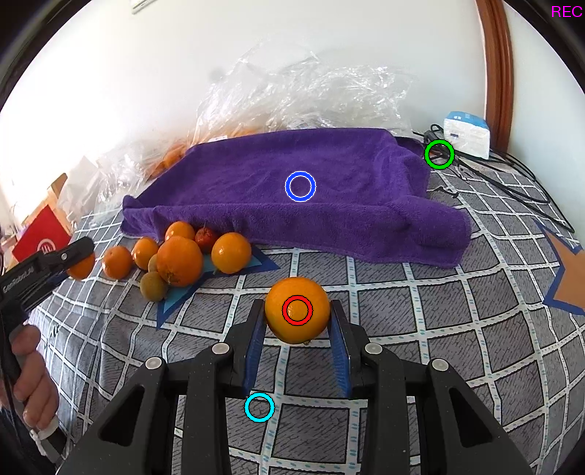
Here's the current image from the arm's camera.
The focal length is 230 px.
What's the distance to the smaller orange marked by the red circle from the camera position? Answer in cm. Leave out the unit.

9.9

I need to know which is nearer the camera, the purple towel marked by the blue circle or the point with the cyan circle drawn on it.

point with the cyan circle drawn on it

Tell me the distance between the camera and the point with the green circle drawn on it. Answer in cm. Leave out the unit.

27.8

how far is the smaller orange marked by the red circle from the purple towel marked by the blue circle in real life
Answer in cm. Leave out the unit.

17.7

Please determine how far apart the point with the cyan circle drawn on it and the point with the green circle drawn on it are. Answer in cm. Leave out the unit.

38.3

